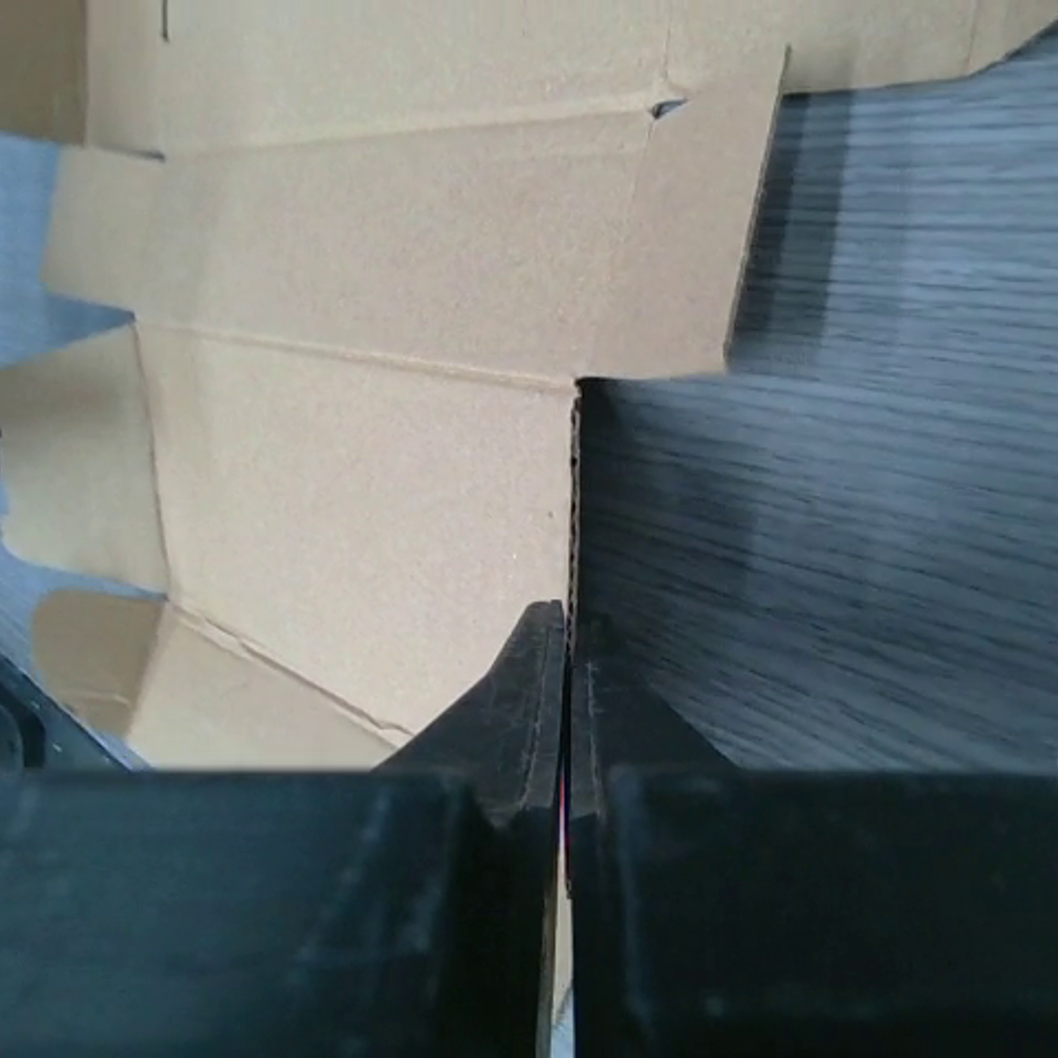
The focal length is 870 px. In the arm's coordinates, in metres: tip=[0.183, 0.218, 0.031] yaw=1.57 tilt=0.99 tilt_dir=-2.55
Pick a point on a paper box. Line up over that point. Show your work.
Paper box: at (413, 214)
Where the gripper would land: (634, 615)
Error right in the image ≈ -0.058 m
Error up in the image ≈ 0.081 m
Image right, in the arm's axes = (cos(yaw), sin(yaw)) = (cos(1.57), sin(1.57)) = (0.001, 1.000)
Image up, in the arm's axes = (-sin(yaw), cos(yaw)) = (-1.000, 0.001)
Move = error right · image right + error up · image up = -0.058 · (0.001, 1.000) + 0.081 · (-1.000, 0.001) = (-0.081, -0.058) m
New position = tip + move = (0.183, 0.218) + (-0.081, -0.058) = (0.102, 0.160) m
Length of the move = √((-0.081)² + (-0.058)²) = 0.100 m
Already lined up (within 0.02 m)? 0.100 ≥ 0.02, so no
